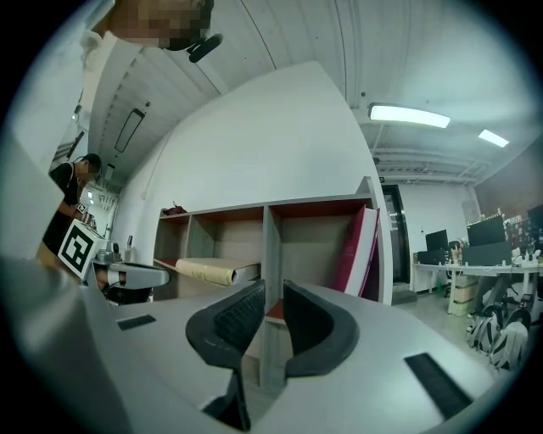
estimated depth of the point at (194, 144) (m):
0.847
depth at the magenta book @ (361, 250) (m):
0.204
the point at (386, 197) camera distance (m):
2.454
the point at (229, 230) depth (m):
0.506
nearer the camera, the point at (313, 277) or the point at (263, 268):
point at (263, 268)
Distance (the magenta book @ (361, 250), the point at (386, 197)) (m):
3.420
